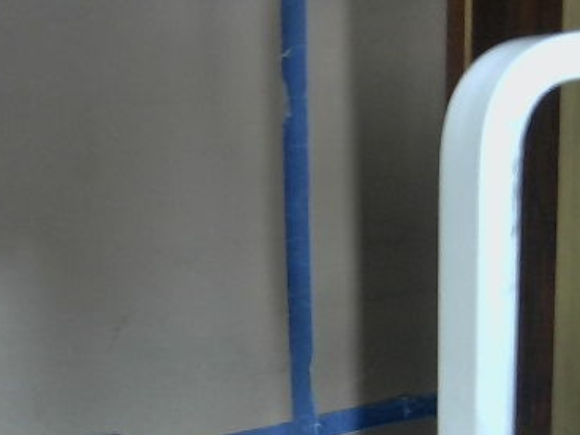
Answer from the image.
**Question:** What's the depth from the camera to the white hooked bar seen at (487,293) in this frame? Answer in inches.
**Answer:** 4.8 in

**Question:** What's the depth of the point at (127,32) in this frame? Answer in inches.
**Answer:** 9.7 in

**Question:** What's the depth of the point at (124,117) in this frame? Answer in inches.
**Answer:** 9.8 in

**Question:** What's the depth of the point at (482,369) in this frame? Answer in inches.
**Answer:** 4.9 in

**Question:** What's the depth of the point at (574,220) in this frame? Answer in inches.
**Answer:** 5.9 in

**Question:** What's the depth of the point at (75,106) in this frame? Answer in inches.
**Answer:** 9.6 in

